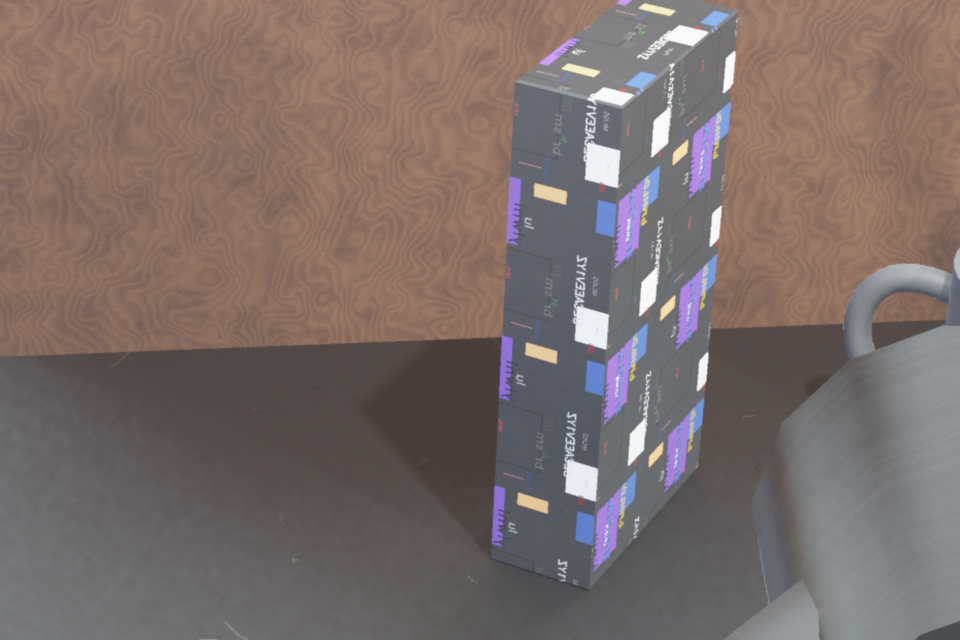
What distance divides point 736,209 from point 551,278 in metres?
0.306

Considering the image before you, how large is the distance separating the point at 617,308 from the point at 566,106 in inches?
2.78

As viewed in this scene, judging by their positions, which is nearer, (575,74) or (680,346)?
(575,74)

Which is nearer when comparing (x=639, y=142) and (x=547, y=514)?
(x=639, y=142)

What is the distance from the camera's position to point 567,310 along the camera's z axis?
899 mm

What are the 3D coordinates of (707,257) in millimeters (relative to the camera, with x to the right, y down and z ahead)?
(77, -21, 963)

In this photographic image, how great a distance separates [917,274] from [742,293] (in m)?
0.216

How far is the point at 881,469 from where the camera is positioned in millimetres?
591

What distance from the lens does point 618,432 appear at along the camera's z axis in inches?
36.57

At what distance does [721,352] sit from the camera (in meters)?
1.087

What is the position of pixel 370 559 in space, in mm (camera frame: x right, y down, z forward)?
(-37, 80, 955)

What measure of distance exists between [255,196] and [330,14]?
8.4cm

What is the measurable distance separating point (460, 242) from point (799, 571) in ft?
1.939

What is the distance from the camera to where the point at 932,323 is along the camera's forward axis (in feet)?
3.653

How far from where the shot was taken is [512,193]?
2.921ft

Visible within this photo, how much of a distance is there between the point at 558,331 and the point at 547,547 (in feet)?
0.267

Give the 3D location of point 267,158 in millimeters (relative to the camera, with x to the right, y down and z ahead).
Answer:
(-85, -65, 1146)

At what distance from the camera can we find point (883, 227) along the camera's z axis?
120.4 cm

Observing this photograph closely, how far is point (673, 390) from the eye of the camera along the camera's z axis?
0.967 metres

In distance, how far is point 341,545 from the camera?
96.1cm
